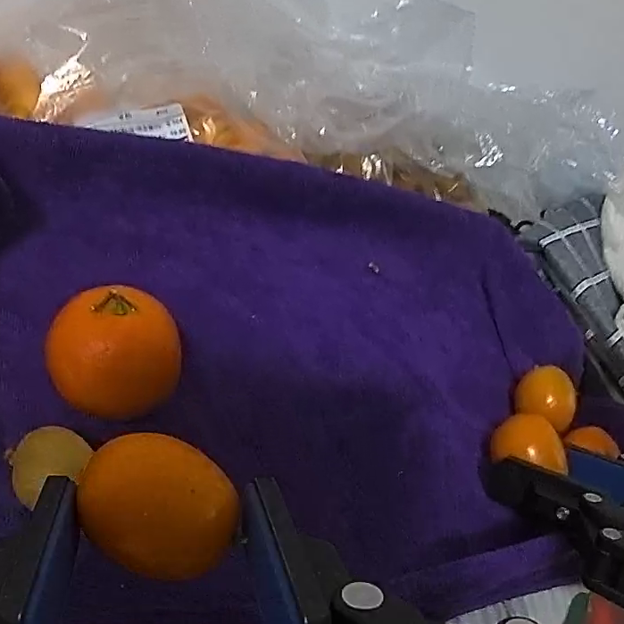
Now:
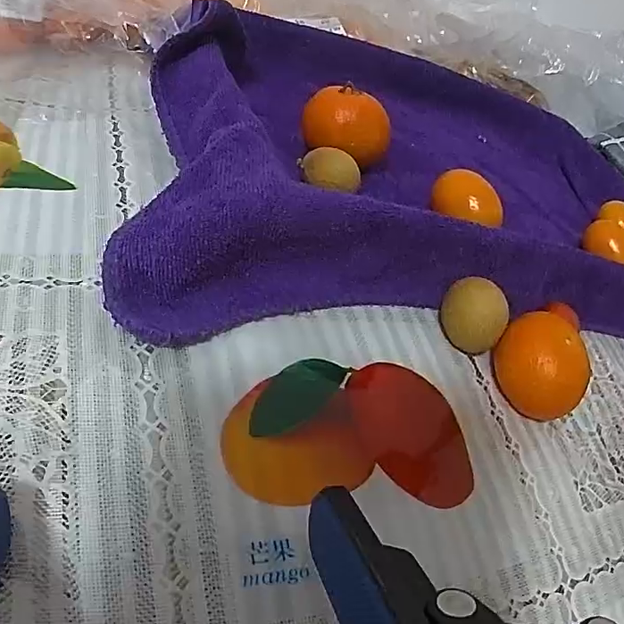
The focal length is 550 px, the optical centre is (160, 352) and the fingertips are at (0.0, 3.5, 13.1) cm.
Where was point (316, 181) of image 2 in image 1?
[17, 500]
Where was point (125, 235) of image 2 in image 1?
out of view
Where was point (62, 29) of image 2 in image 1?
out of view
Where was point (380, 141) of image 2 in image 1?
[161, 370]
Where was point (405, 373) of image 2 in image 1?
out of view
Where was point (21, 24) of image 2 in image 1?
out of view
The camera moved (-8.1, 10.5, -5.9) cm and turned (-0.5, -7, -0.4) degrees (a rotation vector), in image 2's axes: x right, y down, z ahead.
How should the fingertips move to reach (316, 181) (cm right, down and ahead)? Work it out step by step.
Match in image 1: (17, 500)
Lens distortion: significant, but it mostly cancels in the depth
With the camera's turn undone = (17, 500) rotated by (0.5, 7, 0.4) degrees = (86, 491)
Disparity in y = 491 - 181 = 310 px
Pixels from centre = 491 - 352 = 139 px
Depth = (focal length * move down - pixels from centre * move ahead) / disparity = (550 * 10.5 - 139 * (-5.9)) / 310 = (5775 - (-820.1)) / 310 = 6595.1 / 310 = 21.3 cm
Right of the camera ~ 6.4 cm
Down from the camera ~ -7.1 cm
From the fingertips = (right, down, depth) - fingertips = (6.4, -7.1, 21.3) - (0.0, 3.5, 13.1) = (6.4, -10.6, 8.2) cm
Would closing now pinch that exact spot? no
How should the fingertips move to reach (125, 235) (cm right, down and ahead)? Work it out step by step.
Match in image 1: out of view, so can't triangulate
Depth by eye ~ 15.9 cm
Right of the camera = (x - centre x) * depth / focal length = (125 - 160) * 15.9 / 550 = -1.0 cm
Down from the camera = (y - centre y) * depth / focal length = (235 - 352) * 15.9 / 550 = -3.4 cm
From the fingertips = (right, down, depth) - fingertips = (-1.0, -3.4, 15.9) - (0.0, 3.5, 13.1) = (-1.0, -6.9, 2.8) cm
Would closing now pinch that exact spot? no
